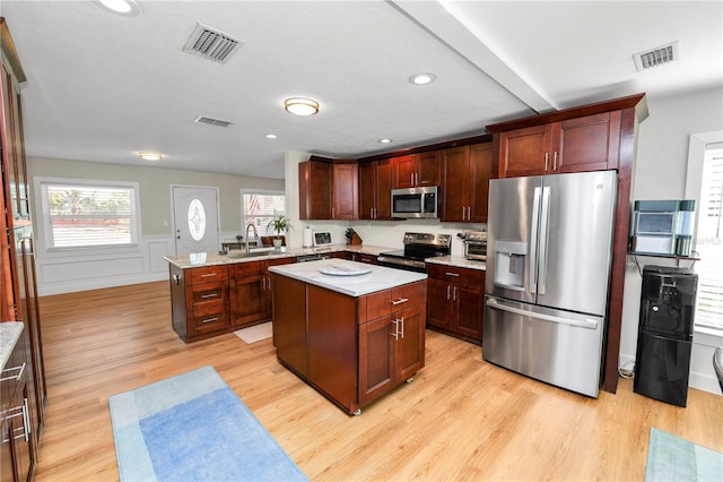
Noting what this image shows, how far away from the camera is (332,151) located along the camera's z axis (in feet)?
15.9

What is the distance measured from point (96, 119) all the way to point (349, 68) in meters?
2.85

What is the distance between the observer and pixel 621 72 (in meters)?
2.13

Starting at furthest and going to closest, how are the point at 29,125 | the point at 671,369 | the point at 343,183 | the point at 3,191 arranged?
the point at 343,183
the point at 29,125
the point at 671,369
the point at 3,191

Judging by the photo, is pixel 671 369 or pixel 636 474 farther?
pixel 671 369

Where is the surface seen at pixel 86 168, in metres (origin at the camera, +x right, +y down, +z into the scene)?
(-5.03, -1.33, 5.65)

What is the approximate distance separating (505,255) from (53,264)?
7.14 meters

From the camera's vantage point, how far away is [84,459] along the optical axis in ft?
5.83

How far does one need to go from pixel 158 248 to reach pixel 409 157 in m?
5.62

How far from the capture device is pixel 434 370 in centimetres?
280

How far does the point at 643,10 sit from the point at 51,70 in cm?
355

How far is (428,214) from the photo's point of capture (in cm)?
407

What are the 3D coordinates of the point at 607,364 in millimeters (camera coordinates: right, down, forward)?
(1961, 987, 2467)

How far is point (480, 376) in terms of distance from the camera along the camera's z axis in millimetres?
2723

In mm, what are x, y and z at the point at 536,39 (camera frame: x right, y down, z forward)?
(1006, -1162, 1782)

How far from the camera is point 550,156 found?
8.45 feet

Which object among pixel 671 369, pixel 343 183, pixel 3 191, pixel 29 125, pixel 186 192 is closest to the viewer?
pixel 3 191

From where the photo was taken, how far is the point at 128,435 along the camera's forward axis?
1.96 m

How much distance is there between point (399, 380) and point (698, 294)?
99.1 inches

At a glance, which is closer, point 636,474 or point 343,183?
point 636,474

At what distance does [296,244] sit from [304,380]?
2.69 metres

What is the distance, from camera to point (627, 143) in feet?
7.44

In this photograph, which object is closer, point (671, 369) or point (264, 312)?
point (671, 369)
